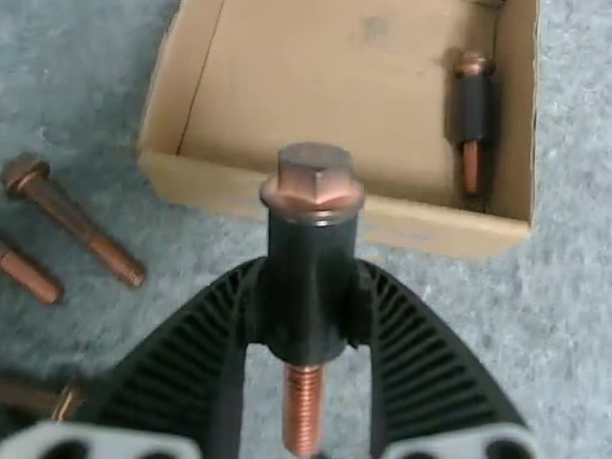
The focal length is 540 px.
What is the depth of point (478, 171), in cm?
25.9
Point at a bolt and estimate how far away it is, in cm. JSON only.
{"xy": [27, 178], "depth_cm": 23.2}
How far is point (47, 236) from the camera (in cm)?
23.7
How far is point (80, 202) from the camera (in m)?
0.24
